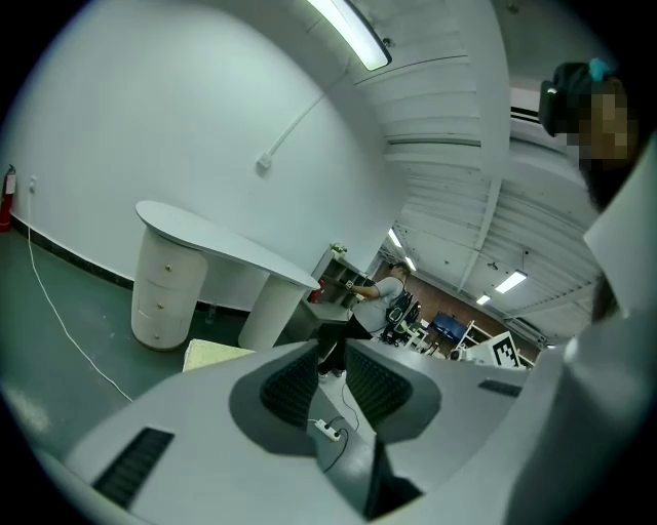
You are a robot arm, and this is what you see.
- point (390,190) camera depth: 183 centimeters
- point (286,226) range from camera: 117 centimeters
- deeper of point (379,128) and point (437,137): point (379,128)
